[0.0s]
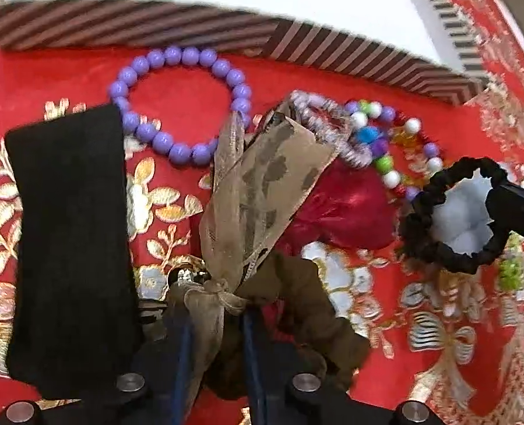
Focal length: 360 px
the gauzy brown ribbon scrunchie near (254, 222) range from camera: 11.2 cm.
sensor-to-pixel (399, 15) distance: 26.7 cm.
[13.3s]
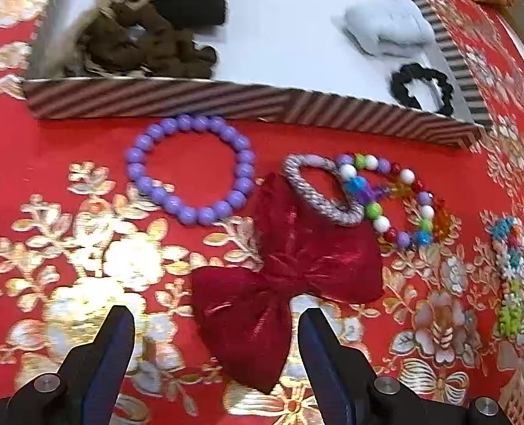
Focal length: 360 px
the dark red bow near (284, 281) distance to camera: 16.8 cm.
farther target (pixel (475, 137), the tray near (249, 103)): Pixel (475, 137).
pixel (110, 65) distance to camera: 18.2 cm.
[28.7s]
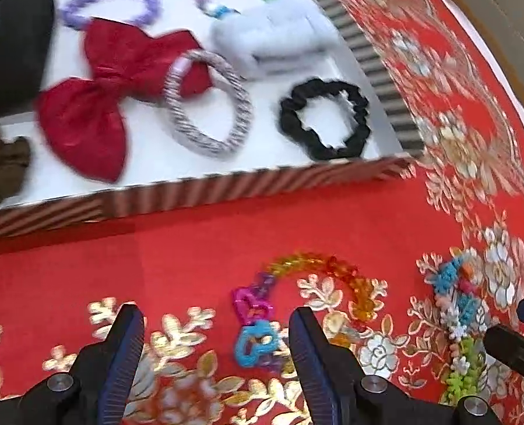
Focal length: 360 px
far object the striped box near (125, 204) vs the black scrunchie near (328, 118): The black scrunchie.
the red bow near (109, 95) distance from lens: 17.1 cm.
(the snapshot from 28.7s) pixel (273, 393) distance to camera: 15.8 cm.
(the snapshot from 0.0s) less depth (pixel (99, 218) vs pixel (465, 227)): Pixel (99, 218).
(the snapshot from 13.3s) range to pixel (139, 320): 16.0 cm.
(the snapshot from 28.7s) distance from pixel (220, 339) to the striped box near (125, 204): 7.6 cm.
